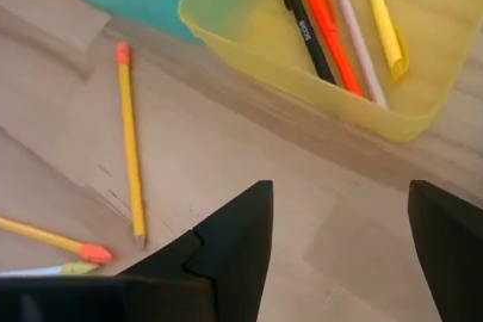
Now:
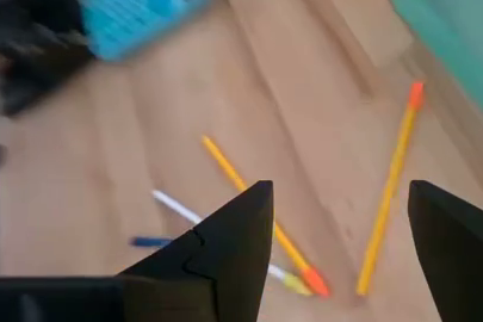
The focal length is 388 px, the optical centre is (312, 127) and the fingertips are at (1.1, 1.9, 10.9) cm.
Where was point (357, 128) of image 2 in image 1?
[85, 105]
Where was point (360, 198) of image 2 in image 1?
[111, 159]
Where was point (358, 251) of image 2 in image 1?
[126, 203]
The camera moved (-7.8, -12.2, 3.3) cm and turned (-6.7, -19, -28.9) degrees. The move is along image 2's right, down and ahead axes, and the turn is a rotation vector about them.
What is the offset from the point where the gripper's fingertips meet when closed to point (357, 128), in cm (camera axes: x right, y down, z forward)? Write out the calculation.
In image 1: (85, 105)
Lens distortion: small
Corrected for the turn = (85, 105) rotated by (6.7, 19, 28.9) degrees = (271, -3)
Shift in y = -3 - 128 = -131 px
Pixels from centre = -3 - 127 = -130 px
Depth = (focal length * move down - pixels from centre * move ahead) / shift = (388 * (-12.2) - (-130) * 3.3) / (-131) = (-4733.6 - (-429)) / (-131) = -4304.6 / (-131) = 32.9 cm
Right of the camera = (x - centre x) * depth / focal length = (357 - 312) * 32.9 / 388 = 3.8 cm
Down from the camera = (y - centre y) * depth / focal length = (128 - 127) * 32.9 / 388 = 0.1 cm
Offset = (right, down, depth) - fingertips = (3.8, 0.1, 32.9) - (1.1, 1.9, 10.9) = (2.7, -1.8, 22.0) cm
Would the fingertips close on that exact spot? no
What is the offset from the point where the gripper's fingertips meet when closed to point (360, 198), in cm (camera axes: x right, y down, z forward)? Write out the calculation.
In image 1: (111, 159)
Lens distortion: small
Corrected for the turn = (111, 159) rotated by (6.7, 19, 28.9) degrees = (268, 52)
Shift in y = 52 - 198 = -146 px
Pixels from centre = 52 - 127 = -75 px
Depth = (focal length * move down - pixels from centre * move ahead) / shift = (388 * (-12.2) - (-75) * 3.3) / (-146) = (-4733.6 - (-247.5)) / (-146) = -4486.1 / (-146) = 30.7 cm
Right of the camera = (x - centre x) * depth / focal length = (360 - 312) * 30.7 / 388 = 3.8 cm
Down from the camera = (y - centre y) * depth / focal length = (198 - 127) * 30.7 / 388 = 5.6 cm
Offset = (right, down, depth) - fingertips = (3.8, 5.6, 30.7) - (1.1, 1.9, 10.9) = (2.7, 3.7, 19.8) cm
Would the fingertips close on that exact spot? no
